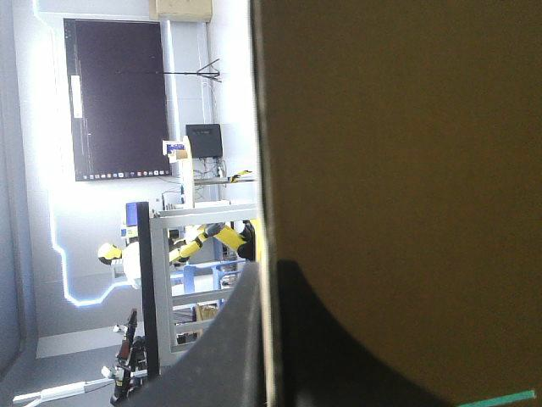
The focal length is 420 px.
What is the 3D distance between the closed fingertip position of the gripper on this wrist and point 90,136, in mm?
4988

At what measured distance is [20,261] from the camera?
14.708ft

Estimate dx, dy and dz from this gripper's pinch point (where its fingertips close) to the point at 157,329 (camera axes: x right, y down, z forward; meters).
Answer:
(-0.391, 0.488, 1.370)

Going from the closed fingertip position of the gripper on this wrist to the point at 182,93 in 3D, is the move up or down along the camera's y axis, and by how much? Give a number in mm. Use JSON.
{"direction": "up", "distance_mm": 1082}

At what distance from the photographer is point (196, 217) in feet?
5.748

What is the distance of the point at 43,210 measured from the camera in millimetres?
4664

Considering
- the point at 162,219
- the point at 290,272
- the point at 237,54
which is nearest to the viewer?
the point at 290,272

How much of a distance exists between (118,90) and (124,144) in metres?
0.608

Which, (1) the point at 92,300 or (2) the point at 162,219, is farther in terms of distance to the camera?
(1) the point at 92,300

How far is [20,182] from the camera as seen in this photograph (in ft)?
14.874

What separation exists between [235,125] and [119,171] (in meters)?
1.461

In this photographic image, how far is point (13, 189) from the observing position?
14.578ft

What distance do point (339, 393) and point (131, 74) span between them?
5.119 meters

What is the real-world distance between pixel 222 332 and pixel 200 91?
5.112 metres

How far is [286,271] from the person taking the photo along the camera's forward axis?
10.7 cm

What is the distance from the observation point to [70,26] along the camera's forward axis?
463.3cm

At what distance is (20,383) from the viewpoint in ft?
13.967

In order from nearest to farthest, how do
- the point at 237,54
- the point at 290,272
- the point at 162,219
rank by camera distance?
the point at 290,272
the point at 162,219
the point at 237,54

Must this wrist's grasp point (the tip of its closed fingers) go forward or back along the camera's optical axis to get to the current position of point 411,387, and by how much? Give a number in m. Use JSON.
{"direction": "back", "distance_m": 0.059}

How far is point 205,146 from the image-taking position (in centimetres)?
475.5

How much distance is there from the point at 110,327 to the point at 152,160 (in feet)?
6.519

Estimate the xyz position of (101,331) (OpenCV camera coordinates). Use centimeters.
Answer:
(-190.8, 170.7, 485.6)

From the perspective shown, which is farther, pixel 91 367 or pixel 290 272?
pixel 91 367

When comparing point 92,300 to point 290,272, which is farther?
point 92,300

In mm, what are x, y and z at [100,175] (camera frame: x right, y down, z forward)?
(-1869, -75, 4714)

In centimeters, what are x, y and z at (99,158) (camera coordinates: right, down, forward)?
(-187.2, -27.3, 470.0)

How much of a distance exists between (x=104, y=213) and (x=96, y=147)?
0.754 meters
